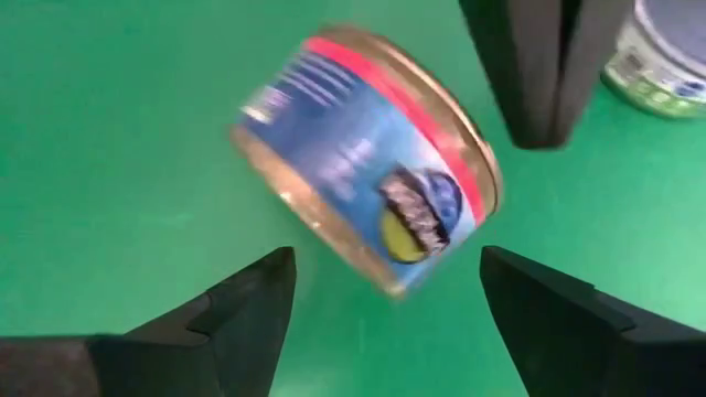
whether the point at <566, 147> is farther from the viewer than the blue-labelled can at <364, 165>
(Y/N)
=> Y
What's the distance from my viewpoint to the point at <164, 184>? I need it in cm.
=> ~15.6 centimeters
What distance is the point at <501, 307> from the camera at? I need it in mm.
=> ~94 millimeters
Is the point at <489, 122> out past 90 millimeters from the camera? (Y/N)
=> Y
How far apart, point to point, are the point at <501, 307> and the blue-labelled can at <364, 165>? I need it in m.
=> ~0.053 meters
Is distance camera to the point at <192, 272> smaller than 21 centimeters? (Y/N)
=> Y
